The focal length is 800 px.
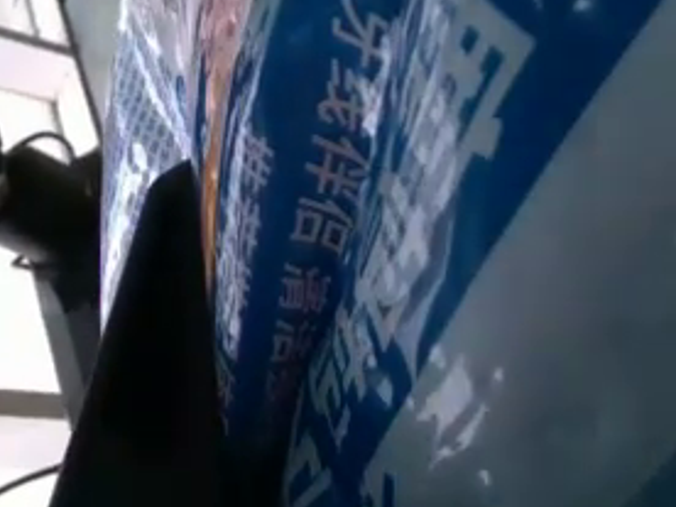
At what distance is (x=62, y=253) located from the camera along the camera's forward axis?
0.604m

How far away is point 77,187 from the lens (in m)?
0.603

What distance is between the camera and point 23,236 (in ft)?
1.932

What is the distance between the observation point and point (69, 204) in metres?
0.597
